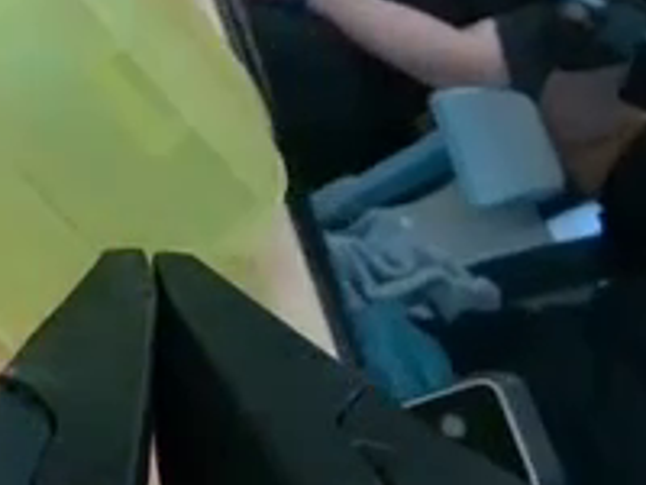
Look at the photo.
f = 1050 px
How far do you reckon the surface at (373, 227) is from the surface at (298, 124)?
About 32 cm
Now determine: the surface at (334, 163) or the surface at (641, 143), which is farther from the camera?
The surface at (334, 163)
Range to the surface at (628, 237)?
About 96 cm
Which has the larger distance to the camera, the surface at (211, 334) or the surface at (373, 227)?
The surface at (373, 227)
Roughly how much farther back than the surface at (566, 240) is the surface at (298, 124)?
About 31 cm
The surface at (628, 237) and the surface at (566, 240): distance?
About 8 cm
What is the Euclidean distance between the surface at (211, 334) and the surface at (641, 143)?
About 89 cm
